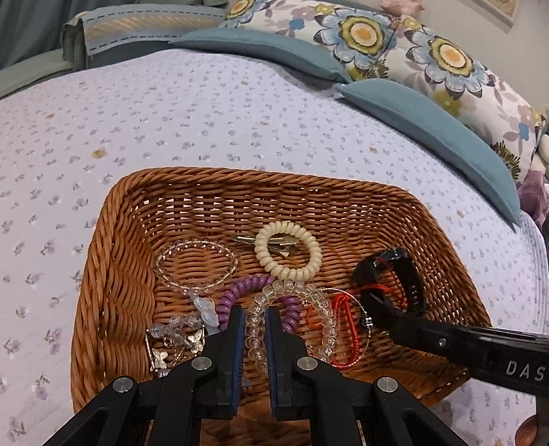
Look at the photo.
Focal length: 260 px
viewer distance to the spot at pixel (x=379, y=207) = 0.246 meters.
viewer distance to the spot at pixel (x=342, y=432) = 0.047 meters.
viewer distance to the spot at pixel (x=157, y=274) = 0.169 meters.
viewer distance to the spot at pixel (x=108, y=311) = 0.101 meters.
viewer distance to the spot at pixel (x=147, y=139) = 0.305 meters.
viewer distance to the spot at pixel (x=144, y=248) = 0.168 meters.
